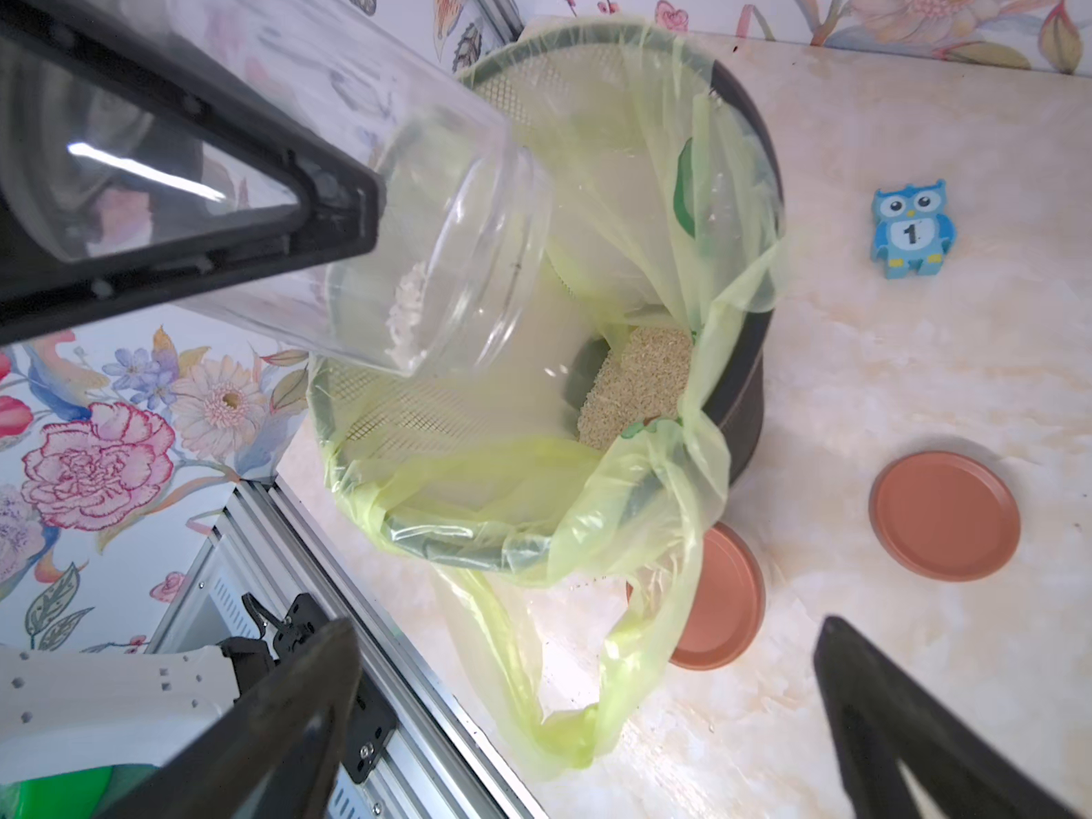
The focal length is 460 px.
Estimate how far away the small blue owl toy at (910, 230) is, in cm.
35.7
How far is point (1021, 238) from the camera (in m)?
0.35
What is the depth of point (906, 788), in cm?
7.8
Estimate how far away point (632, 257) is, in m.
0.32
